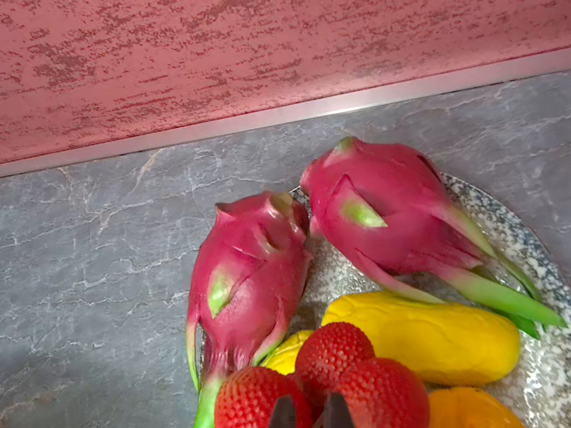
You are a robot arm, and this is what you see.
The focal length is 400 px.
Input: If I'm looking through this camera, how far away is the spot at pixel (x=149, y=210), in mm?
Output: approximately 447 millimetres
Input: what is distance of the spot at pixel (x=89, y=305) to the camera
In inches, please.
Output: approximately 16.9 inches
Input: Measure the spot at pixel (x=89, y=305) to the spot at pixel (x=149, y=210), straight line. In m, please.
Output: approximately 0.109 metres
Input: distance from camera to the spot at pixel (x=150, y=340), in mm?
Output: approximately 386 millimetres
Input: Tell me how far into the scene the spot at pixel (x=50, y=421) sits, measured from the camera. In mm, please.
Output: approximately 397 millimetres
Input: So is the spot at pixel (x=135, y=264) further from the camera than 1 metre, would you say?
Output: no
